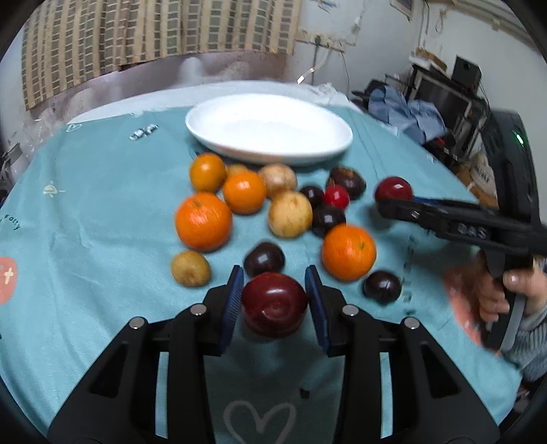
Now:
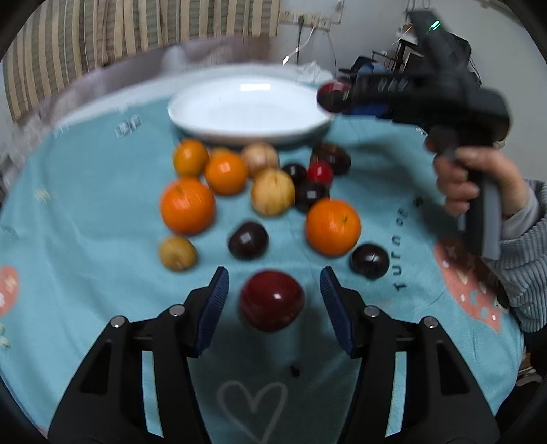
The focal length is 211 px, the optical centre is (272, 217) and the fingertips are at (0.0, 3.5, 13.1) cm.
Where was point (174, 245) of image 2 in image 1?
[187, 259]
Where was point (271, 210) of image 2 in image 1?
[289, 232]
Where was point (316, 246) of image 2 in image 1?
[331, 271]
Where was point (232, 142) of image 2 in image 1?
[249, 159]
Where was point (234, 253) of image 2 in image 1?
[249, 272]
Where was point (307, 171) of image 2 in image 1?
[324, 195]
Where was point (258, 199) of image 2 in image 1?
[276, 220]
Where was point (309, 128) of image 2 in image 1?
[328, 153]
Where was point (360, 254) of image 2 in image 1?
[374, 280]
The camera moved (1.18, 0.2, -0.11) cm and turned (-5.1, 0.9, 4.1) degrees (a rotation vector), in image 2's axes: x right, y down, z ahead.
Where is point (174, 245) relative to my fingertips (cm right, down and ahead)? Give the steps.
Match in image 1: (187, 259)
Lens distortion: too large to triangulate
Depth by eye ~ 13.4 cm
Right of the camera ~ -6.9 cm
Down from the camera ~ 2.0 cm
Offset = (right, down, depth) - fingertips = (-6.9, 2.0, 13.4) - (0.0, 3.5, 13.1) = (-6.9, -1.5, 0.3) cm
If I closed now, would that point be between the fingertips? no
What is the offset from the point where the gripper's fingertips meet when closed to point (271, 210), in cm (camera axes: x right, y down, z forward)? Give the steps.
Match in image 1: (289, 232)
Lens distortion: small
With the camera's turn undone = (289, 232) rotated by (5.1, -0.9, -4.1) degrees = (286, 212)
Disparity in x = 286 - 271 = 15 px
Pixels from centre = 286 - 272 = 14 px
Depth = (focal length * move right - pixels from centre * move ahead) / disparity = (211 * 1.18 - 14 * (-0.11)) / 15 = (248.98 - (-1.54)) / 15 = 250.52 / 15 = 16.7 cm
Right of the camera = (x - centre x) * depth / focal length = (271 - 272) * 16.7 / 211 = -0.1 cm
Down from the camera = (y - centre y) * depth / focal length = (210 - 217) * 16.7 / 211 = -0.6 cm
Offset = (right, down, depth) - fingertips = (-0.1, -0.6, 16.7) - (0.0, 3.5, 13.1) = (-0.1, -4.1, 3.6) cm
If I closed now, would that point be between the fingertips? no
